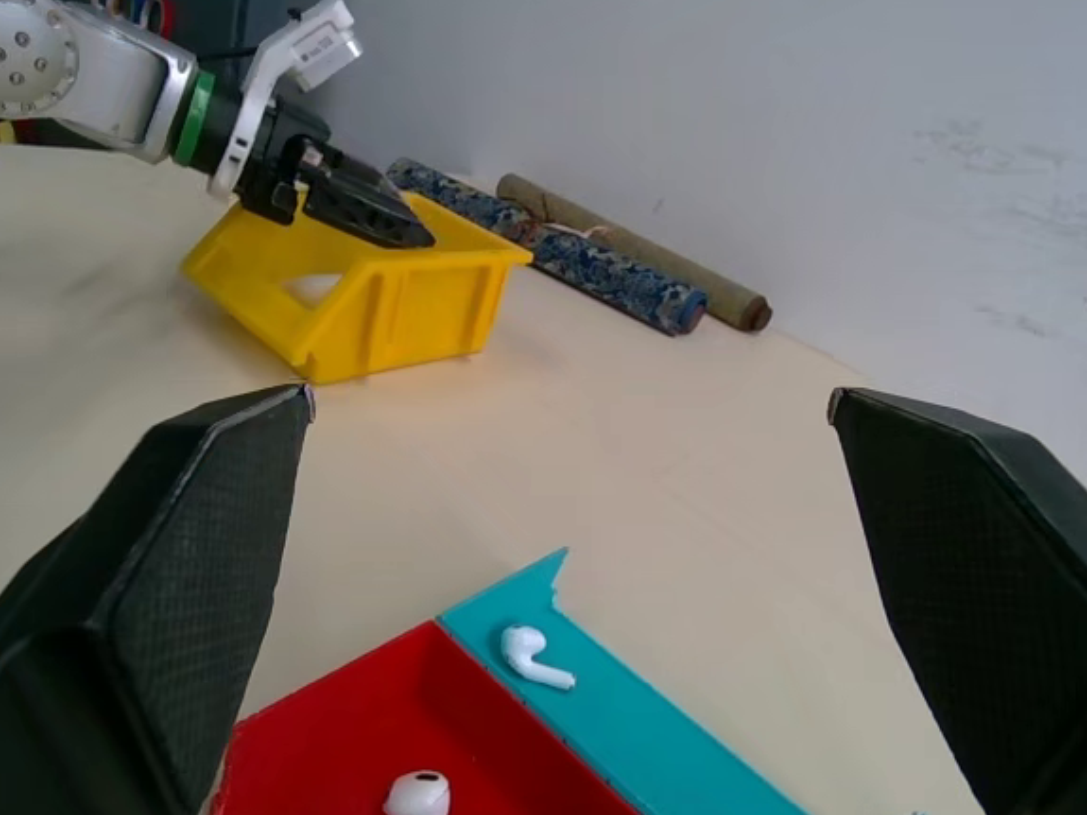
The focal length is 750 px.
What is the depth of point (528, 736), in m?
0.227
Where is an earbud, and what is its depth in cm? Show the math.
Location: (524, 641)
Edge pixels: (510, 628), (554, 687)
Size in the image = sqrt((554 - 510)^2 + (687 - 628)^2) = 74 px
Physical size ≈ 2.7 cm
Depth = focal length * physical size / size in the image = 750 * 2.7 / 74 = 27.4 cm
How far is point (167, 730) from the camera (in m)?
0.062
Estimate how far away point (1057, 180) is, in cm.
66.6
